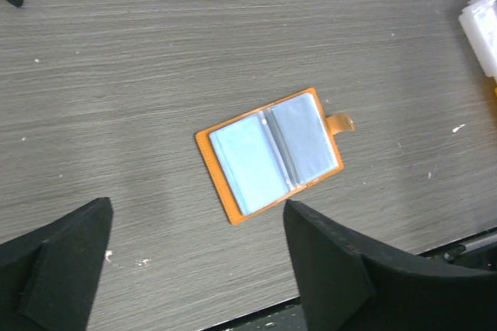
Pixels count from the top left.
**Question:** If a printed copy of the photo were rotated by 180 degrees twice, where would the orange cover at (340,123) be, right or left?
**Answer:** right

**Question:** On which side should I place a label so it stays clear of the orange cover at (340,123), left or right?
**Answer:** left

